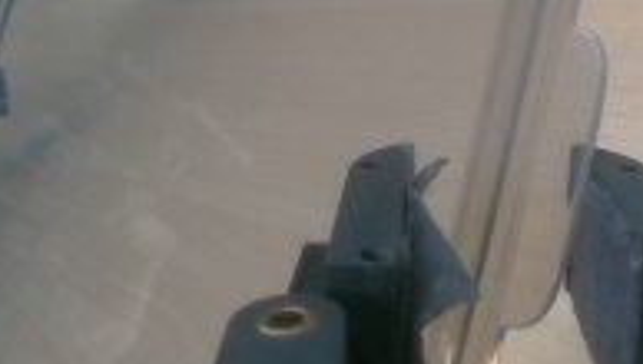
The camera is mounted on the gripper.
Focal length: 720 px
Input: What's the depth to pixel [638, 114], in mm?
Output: 153 millimetres
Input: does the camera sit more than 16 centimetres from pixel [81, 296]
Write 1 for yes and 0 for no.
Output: 1
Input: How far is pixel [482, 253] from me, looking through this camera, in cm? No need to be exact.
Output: 8 centimetres
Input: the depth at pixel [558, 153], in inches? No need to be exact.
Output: 4 inches
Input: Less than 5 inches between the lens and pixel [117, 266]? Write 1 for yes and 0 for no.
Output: 0
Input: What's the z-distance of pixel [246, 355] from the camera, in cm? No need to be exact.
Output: 7 centimetres
